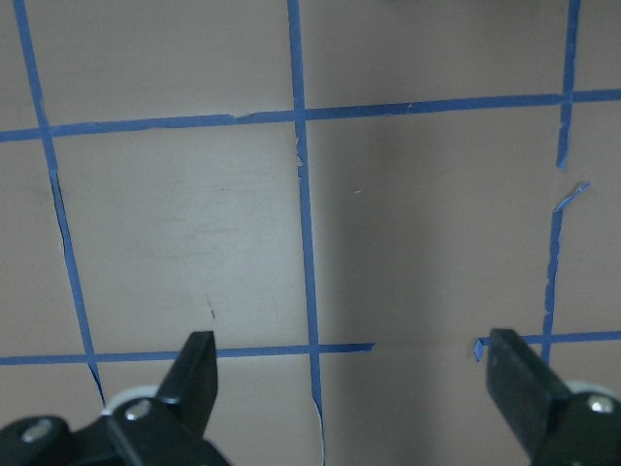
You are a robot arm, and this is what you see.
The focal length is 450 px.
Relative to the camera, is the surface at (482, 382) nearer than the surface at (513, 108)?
no
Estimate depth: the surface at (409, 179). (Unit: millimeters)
425 millimetres
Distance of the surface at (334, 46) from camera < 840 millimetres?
yes
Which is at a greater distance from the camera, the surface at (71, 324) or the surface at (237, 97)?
the surface at (71, 324)
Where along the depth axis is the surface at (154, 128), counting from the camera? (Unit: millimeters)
417 millimetres
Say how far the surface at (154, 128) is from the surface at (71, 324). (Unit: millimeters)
226 millimetres
